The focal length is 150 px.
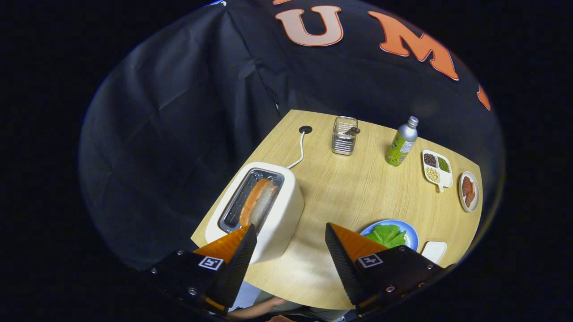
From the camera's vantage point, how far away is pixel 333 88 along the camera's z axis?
24.52 inches

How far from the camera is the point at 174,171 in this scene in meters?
0.580

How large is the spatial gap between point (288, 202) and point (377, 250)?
0.173 m

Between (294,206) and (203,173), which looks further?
(203,173)

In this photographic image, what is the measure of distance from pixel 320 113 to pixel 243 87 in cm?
47.8

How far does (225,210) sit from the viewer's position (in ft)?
0.812

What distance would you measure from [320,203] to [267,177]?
0.195 meters

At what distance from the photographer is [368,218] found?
33.3 centimetres

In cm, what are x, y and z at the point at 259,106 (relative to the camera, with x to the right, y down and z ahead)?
(-20.0, -44.2, 85.8)

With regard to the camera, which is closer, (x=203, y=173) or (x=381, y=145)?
(x=381, y=145)

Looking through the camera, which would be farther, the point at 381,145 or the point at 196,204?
the point at 196,204

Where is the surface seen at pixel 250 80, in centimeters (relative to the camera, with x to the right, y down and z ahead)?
(-24.2, -58.9, 71.1)

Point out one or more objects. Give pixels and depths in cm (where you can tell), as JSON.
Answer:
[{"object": "white toaster", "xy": [280, 210], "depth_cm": 22.3}, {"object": "leafy greens", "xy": [387, 235], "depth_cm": 26.8}, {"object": "small white tray", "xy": [434, 250]}, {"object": "wooden table", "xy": [340, 197], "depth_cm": 39.4}, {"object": "blue plate", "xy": [409, 232]}, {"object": "white divided dish", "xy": [437, 169]}]

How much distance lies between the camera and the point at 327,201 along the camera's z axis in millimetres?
394

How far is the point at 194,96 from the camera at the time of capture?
1.778 feet

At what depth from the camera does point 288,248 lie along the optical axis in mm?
323

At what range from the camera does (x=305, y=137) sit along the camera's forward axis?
574mm

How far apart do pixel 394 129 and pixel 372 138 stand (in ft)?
0.515
